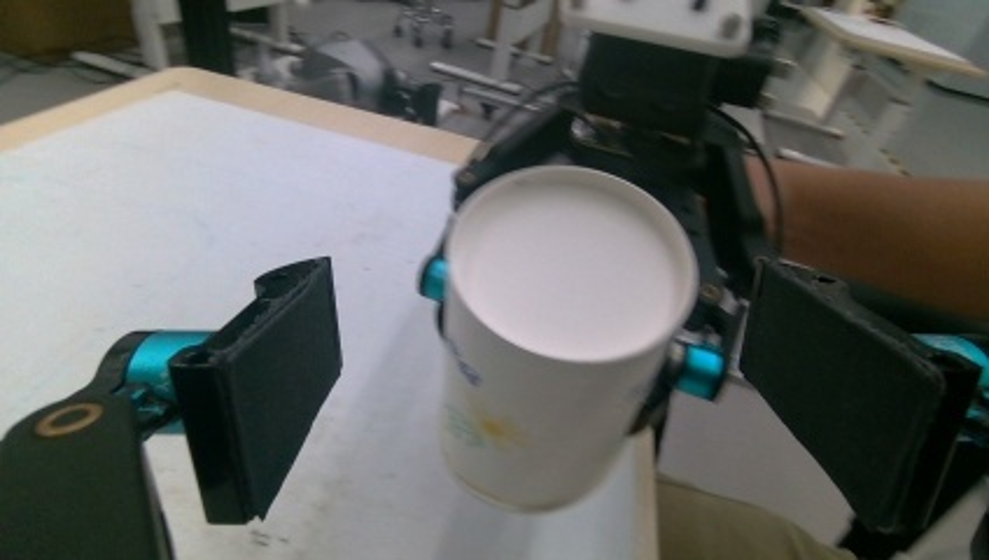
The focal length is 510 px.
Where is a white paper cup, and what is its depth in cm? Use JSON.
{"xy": [572, 283], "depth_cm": 11.4}
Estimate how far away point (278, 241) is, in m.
0.366
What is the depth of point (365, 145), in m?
0.511
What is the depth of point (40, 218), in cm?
33.9
